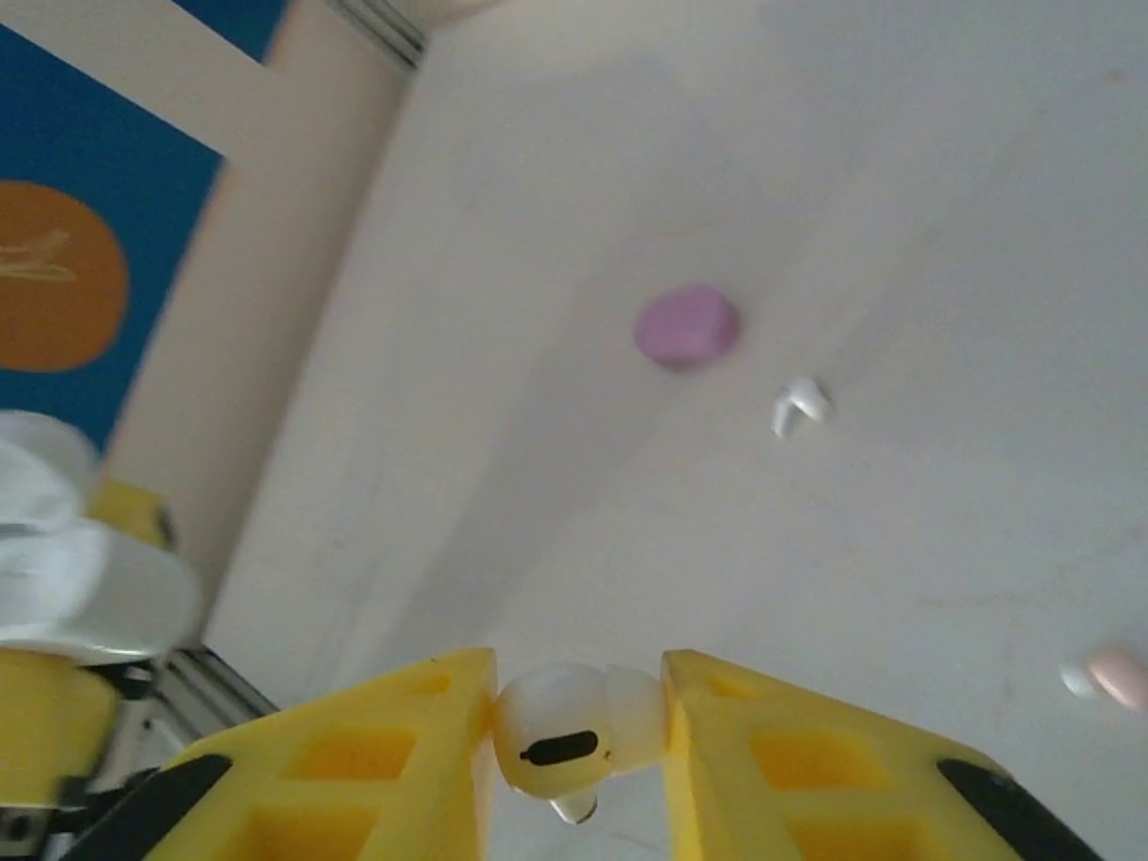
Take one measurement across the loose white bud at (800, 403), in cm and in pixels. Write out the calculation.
Physical size ≈ 2.9 cm
Edge pixels: (772, 417), (822, 393)
Size in pixels = √((822 − 772)² + (417 − 393)²) = 55 px
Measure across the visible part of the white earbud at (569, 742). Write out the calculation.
Physical size ≈ 2.0 cm
Edge pixels: (494, 742), (664, 742)
Size in pixels = 664 − 494 = 170 px
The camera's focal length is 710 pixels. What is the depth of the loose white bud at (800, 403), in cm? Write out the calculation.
Distance from the camera = focal length × physical size / size in pixels = 710 × 2.9 / 55 = 37.4 cm
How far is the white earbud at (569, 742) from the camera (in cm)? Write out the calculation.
Distance from the camera = focal length × physical size / size in pixels = 710 × 2.0 / 170 = 8.4 cm
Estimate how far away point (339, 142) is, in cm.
79.9
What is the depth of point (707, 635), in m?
0.36
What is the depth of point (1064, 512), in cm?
27.9
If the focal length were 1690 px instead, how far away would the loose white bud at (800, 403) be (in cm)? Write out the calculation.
Distance from the camera = focal length × physical size / size in pixels = 1690 × 2.9 / 55 = 89.1 cm
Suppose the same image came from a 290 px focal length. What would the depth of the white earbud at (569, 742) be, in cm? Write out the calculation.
Distance from the camera = focal length × physical size / size in pixels = 290 × 2.0 / 170 = 3.4 cm
